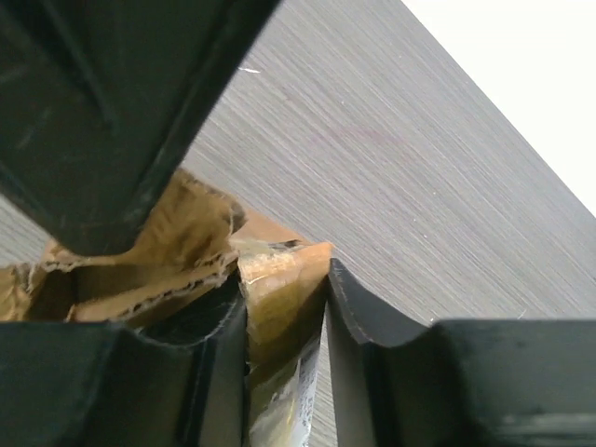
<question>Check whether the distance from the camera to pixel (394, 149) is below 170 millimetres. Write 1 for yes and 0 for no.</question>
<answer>0</answer>
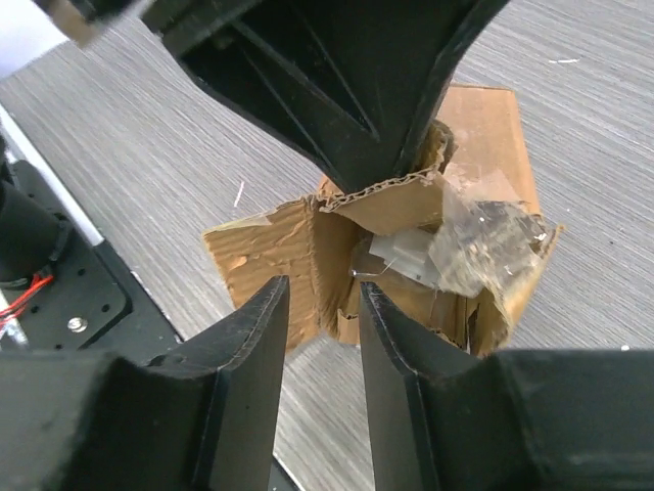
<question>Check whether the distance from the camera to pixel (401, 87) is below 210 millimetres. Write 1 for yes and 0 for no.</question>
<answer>1</answer>
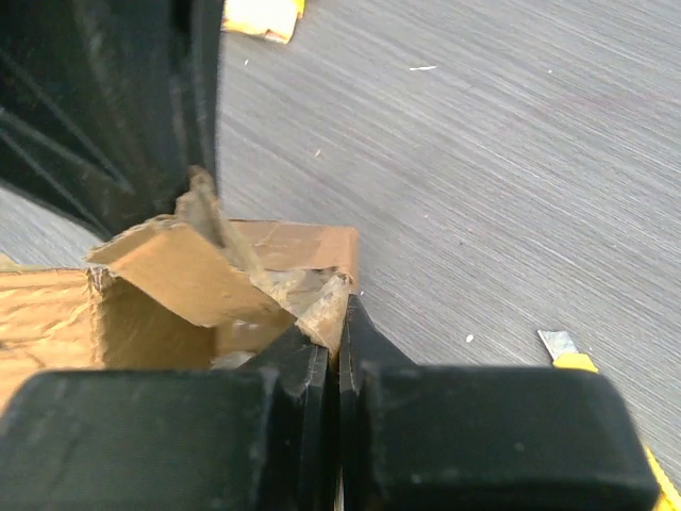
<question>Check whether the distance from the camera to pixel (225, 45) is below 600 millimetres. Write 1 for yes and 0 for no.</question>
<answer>1</answer>
